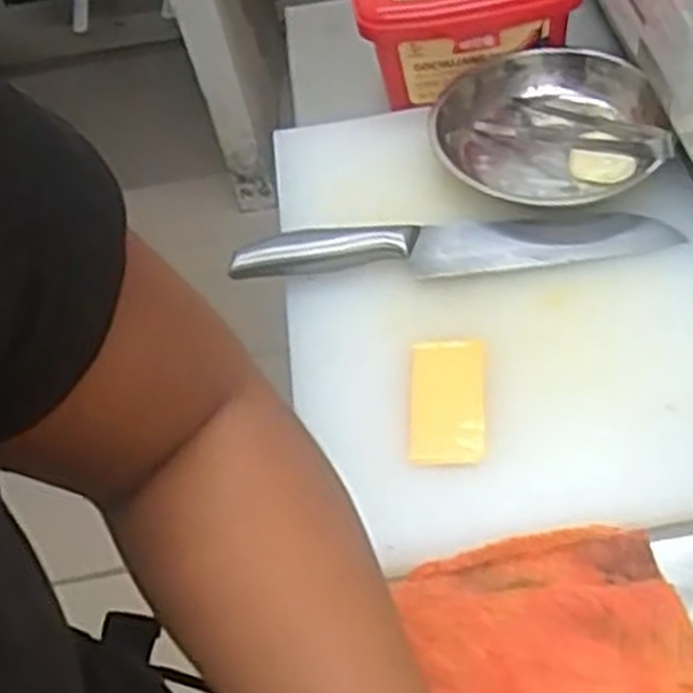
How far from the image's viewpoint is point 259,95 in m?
1.638

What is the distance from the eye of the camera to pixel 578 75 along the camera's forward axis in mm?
657

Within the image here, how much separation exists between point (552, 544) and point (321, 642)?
0.205m

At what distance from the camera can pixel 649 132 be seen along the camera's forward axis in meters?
0.584

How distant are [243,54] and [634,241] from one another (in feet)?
3.866

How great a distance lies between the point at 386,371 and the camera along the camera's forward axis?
1.821 ft

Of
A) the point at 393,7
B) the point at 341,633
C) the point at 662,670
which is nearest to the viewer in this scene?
the point at 341,633

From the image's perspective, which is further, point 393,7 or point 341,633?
point 393,7

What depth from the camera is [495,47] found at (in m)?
0.663

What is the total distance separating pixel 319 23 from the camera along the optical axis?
2.664 feet

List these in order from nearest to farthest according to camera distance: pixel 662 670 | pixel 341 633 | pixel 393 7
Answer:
pixel 341 633 → pixel 662 670 → pixel 393 7

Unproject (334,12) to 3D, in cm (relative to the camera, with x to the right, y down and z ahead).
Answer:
(-0.9, -28.0, 79.7)

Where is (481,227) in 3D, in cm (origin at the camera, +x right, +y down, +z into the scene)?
(8.6, -7.6, 60.0)

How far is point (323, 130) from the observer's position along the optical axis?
0.697 metres

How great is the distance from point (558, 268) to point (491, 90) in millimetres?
167

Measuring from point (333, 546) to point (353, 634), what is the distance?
0.028 meters

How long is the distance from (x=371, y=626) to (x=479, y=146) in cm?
42.8

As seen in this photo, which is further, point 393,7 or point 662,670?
point 393,7

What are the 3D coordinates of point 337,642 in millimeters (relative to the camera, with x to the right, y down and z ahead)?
(-2, 90, 305)

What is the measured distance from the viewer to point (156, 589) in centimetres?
33.7

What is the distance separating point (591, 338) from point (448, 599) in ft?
0.561

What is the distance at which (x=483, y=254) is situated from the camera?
0.588 m
